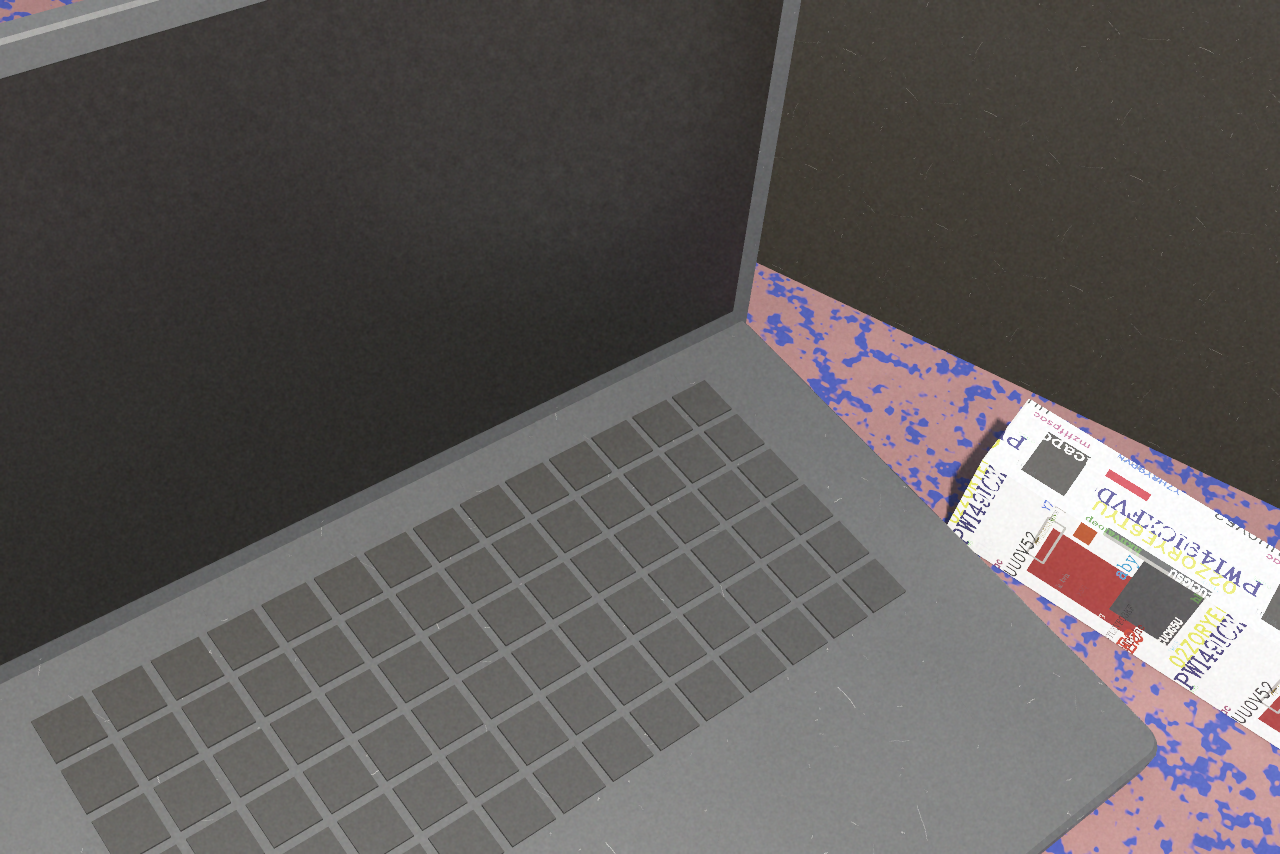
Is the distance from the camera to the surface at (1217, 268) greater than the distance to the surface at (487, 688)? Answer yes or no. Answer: Yes.
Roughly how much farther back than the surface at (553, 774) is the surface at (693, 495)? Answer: 7.7 centimetres.
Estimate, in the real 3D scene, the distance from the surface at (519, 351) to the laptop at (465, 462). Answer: 4.6 centimetres.
